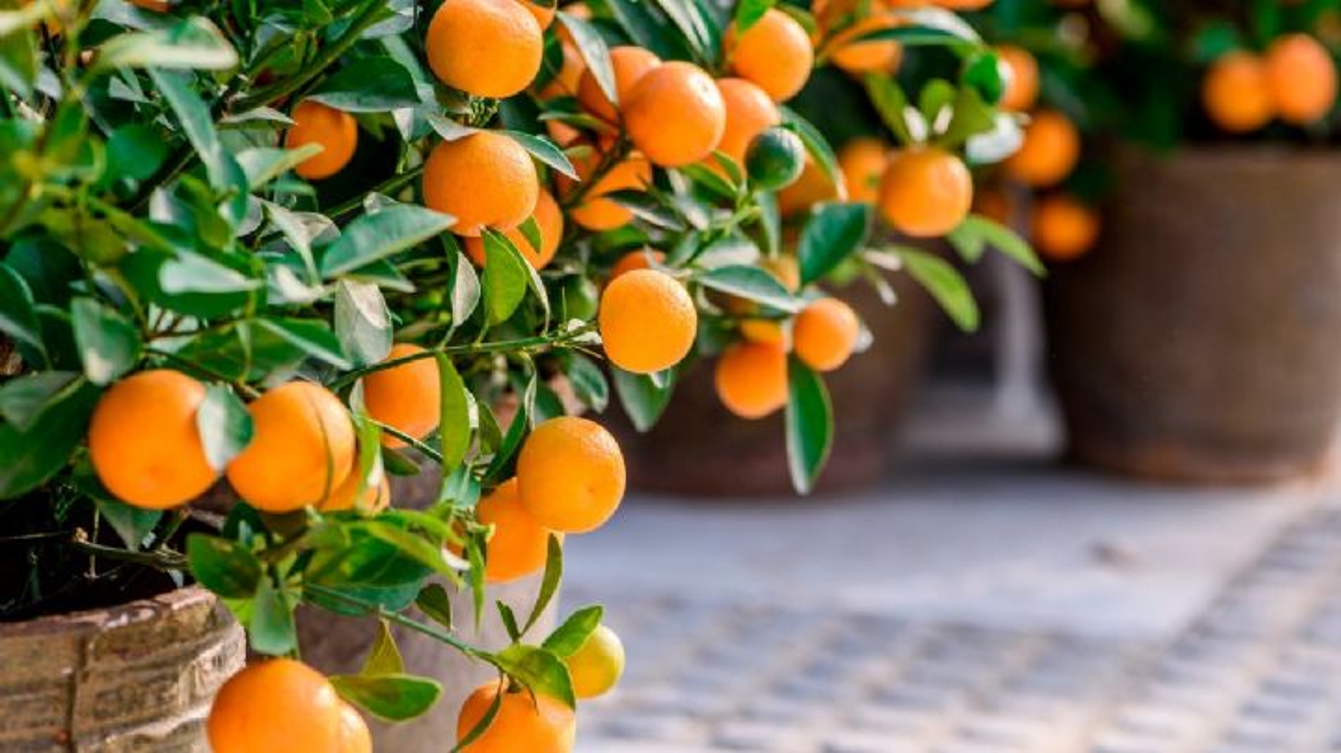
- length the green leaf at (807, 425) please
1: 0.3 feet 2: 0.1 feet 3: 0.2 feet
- 3
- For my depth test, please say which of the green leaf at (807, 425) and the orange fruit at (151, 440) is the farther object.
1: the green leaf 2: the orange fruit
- 1
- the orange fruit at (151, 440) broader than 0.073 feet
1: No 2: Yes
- 2
